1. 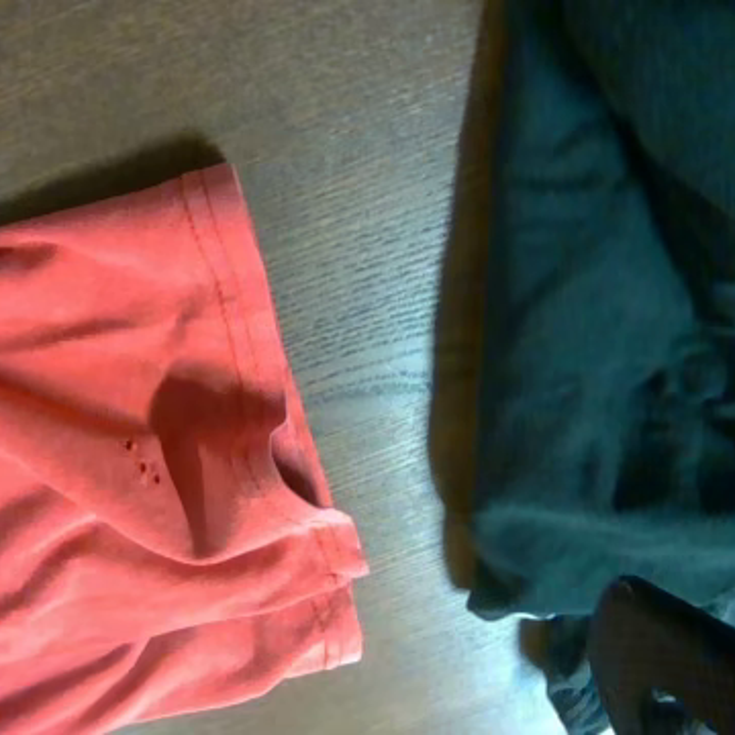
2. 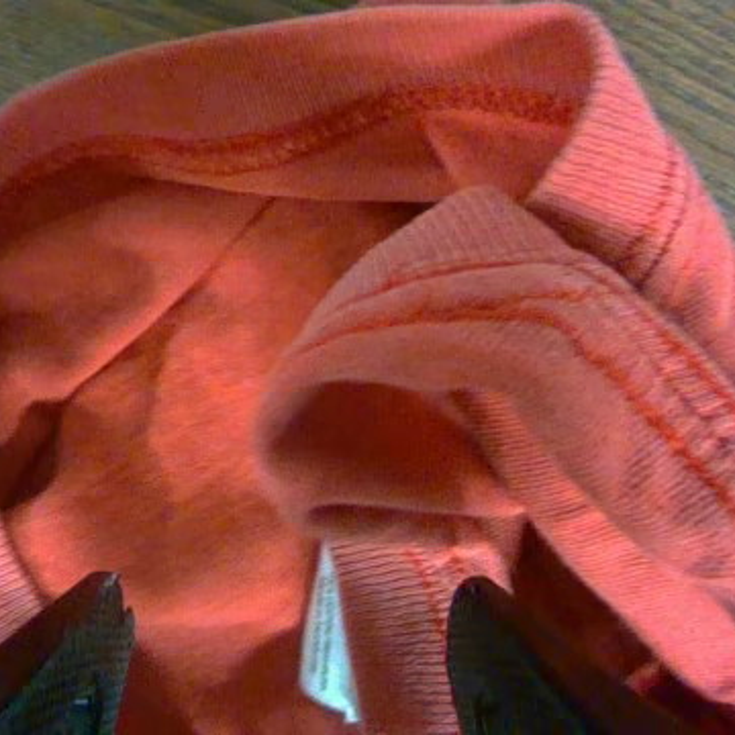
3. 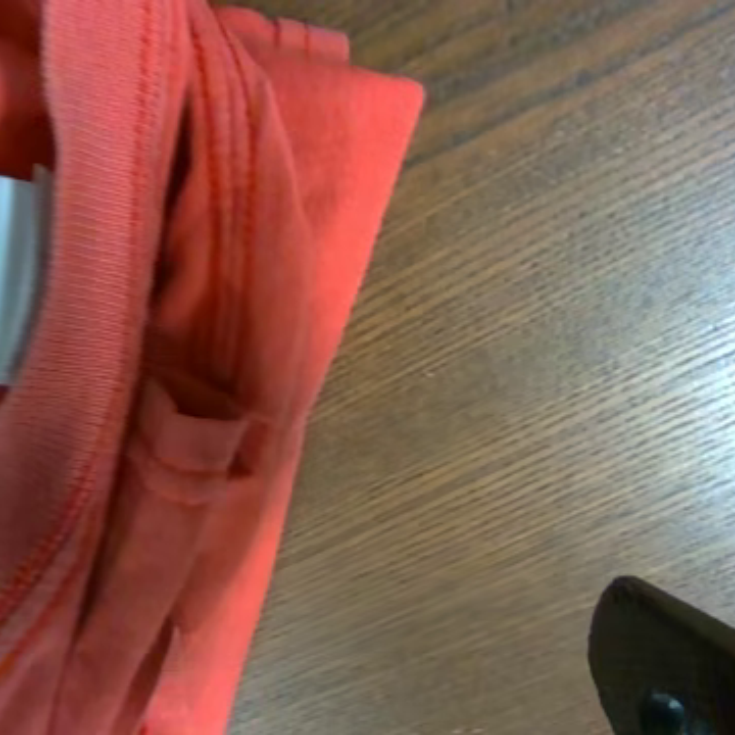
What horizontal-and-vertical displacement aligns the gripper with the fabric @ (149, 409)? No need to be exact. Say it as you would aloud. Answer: Two centimetres to the left, two centimetres up.
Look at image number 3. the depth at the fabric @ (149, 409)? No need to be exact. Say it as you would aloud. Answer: Eleven centimetres.
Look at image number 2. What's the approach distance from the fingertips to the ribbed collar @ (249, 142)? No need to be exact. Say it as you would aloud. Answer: Seven centimetres.
